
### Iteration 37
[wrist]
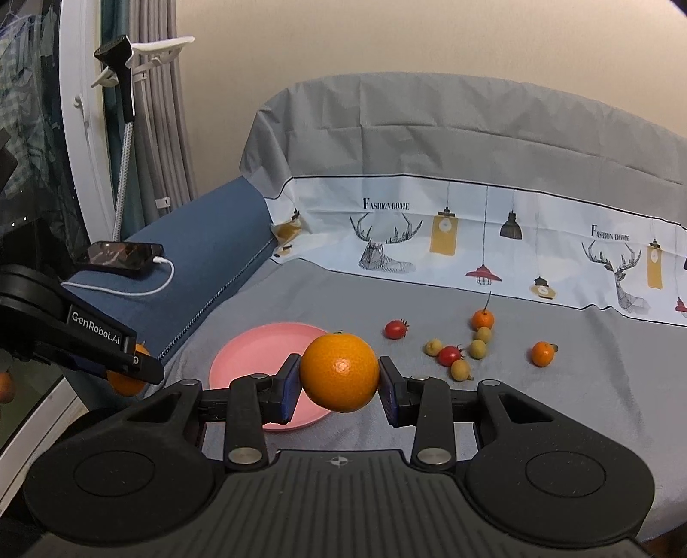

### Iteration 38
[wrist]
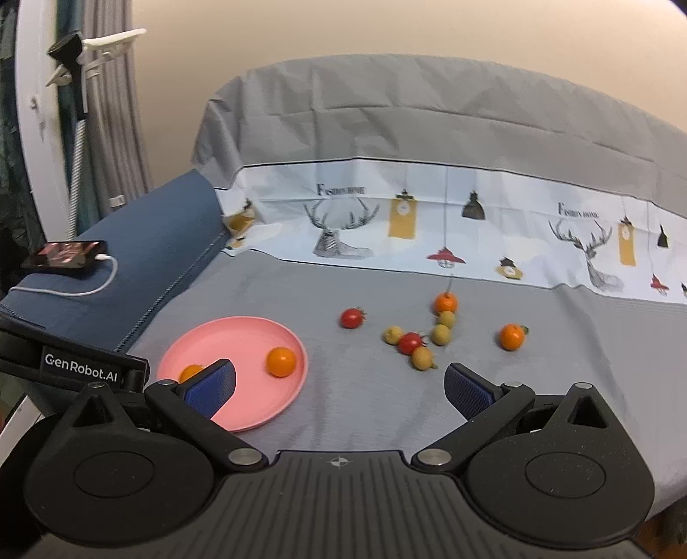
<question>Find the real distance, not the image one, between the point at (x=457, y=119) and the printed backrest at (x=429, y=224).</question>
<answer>261 millimeters</answer>
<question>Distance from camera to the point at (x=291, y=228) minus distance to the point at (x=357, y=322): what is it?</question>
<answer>270 millimeters</answer>
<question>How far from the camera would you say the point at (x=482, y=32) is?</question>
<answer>568 millimeters</answer>
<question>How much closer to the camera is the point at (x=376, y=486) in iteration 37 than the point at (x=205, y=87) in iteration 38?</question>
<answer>750 millimeters</answer>
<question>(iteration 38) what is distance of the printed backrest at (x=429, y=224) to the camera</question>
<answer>703 millimeters</answer>
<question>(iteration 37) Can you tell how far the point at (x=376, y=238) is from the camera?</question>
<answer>763 millimeters</answer>
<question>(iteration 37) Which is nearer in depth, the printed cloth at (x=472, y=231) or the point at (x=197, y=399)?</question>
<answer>the point at (x=197, y=399)</answer>
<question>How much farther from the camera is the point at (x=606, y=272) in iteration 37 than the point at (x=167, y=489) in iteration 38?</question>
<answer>519 millimeters</answer>
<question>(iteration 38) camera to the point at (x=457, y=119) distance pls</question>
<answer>629 millimeters</answer>
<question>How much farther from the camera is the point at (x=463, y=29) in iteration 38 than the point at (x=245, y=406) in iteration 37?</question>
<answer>500 millimeters</answer>
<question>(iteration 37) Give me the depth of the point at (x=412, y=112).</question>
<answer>662 millimeters</answer>
